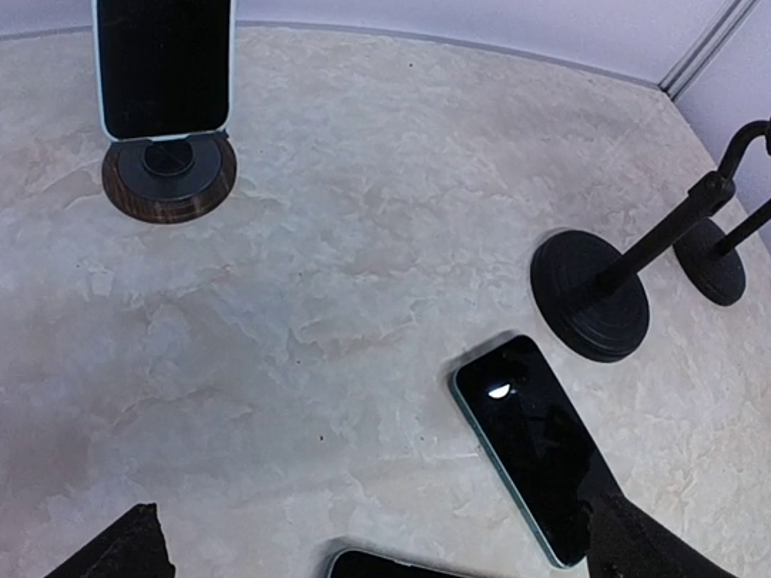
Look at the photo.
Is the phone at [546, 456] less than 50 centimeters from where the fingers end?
yep
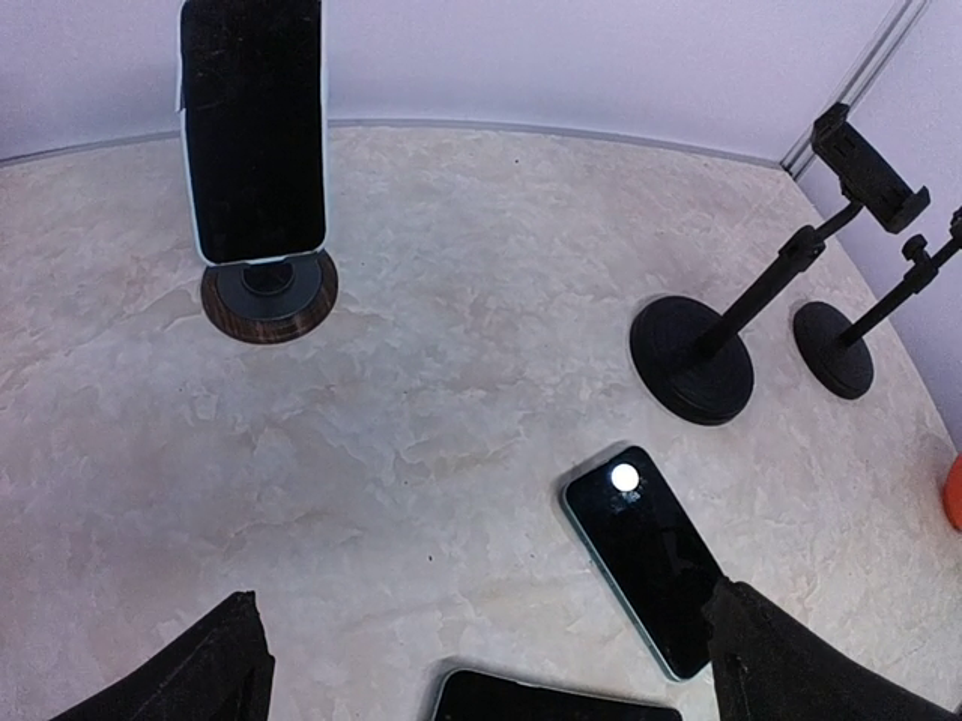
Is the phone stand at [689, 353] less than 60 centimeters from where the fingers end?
yep
